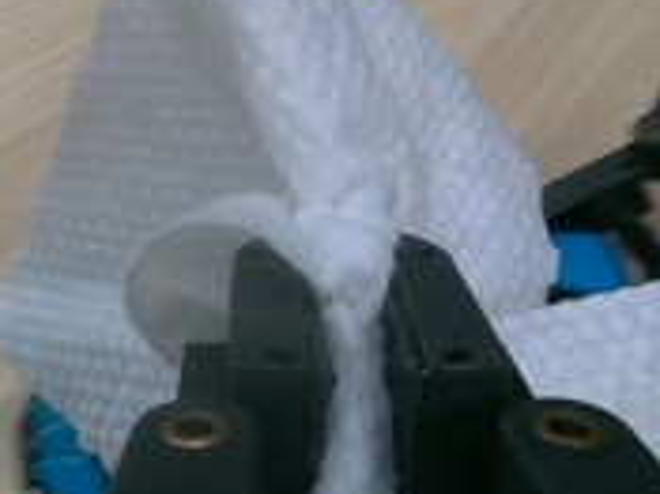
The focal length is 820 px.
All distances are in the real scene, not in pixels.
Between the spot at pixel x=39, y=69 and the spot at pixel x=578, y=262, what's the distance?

about 15.6 cm

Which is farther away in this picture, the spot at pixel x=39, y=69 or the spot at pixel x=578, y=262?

the spot at pixel x=39, y=69

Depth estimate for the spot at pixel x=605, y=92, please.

about 29.0 cm

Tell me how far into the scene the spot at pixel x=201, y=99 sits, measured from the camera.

about 10.0 cm

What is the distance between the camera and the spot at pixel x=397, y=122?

about 10.8 cm

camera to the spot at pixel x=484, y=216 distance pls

about 11.4 cm

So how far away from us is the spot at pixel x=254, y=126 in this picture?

about 9.5 cm

